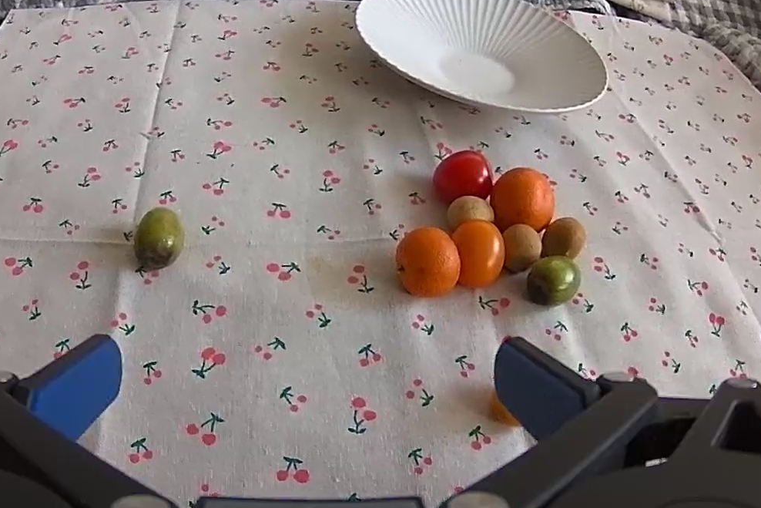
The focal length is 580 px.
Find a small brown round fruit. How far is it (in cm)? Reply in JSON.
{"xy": [523, 246], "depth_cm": 30.5}
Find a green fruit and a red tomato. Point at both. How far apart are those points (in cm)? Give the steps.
Green fruit: at (159, 232), depth ≈ 29.7 cm
Red tomato: at (463, 173), depth ≈ 34.0 cm
Gap in the image plane ≈ 17.6 cm
Depth gap = 34.0 - 29.7 = 4.3 cm
Straight-line distance = √(gap in the image plane² + depth gap²) = √(17.6² + 4.3²) = 18.1 cm
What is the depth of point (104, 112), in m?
0.40
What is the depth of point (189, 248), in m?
0.32
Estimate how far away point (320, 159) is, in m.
0.38
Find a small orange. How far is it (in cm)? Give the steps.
Pixel: (429, 264)
Opposite edges: (422, 227), (434, 296)
Apparent span = √((434 - 422)² + (296 - 227)²) = 70 px
Physical span ≈ 3.6 cm
Depth = focal length × physical span / apparent span = 580 × 3.6 / 70 = 29.8 cm
